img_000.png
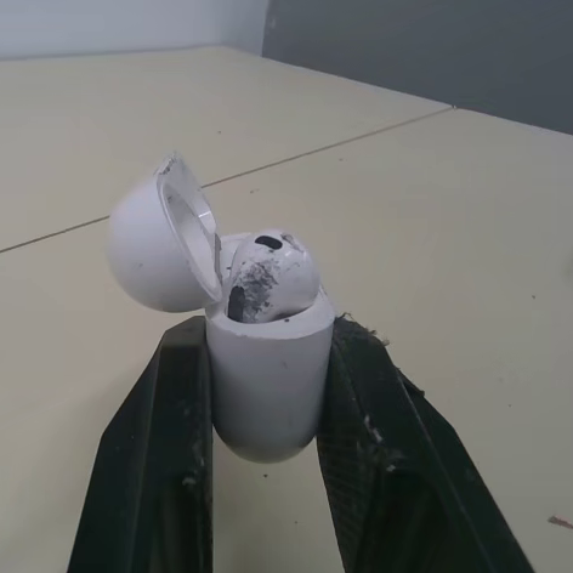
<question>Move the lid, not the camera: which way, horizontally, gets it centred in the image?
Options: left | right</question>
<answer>right</answer>
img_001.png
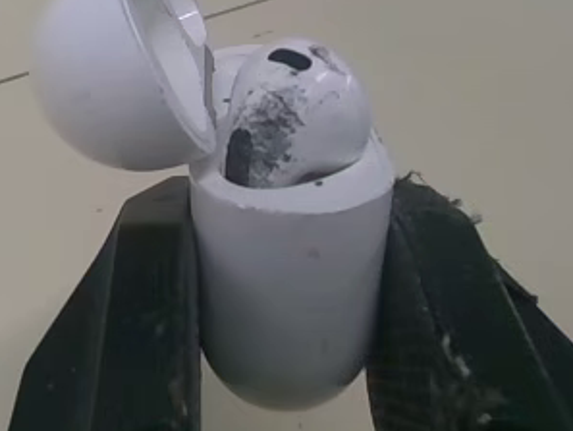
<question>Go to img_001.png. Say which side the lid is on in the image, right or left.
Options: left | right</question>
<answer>left</answer>
